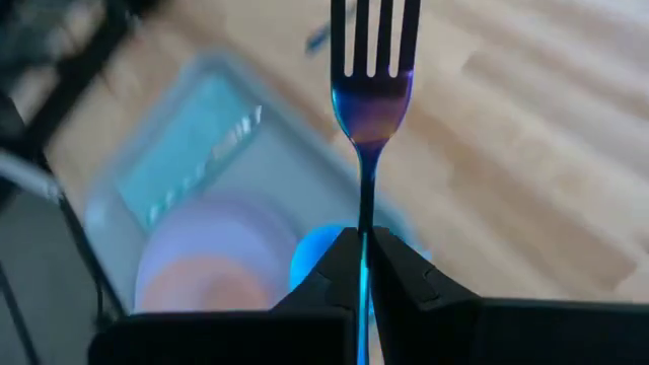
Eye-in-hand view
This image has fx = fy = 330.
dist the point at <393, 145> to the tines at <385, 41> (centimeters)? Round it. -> 29 cm
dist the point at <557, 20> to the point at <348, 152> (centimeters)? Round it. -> 26 cm
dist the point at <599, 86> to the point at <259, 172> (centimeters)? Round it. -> 39 cm
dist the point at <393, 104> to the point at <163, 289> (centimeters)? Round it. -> 44 cm
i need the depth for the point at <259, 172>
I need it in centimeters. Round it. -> 44 cm
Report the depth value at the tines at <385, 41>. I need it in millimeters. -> 98 mm
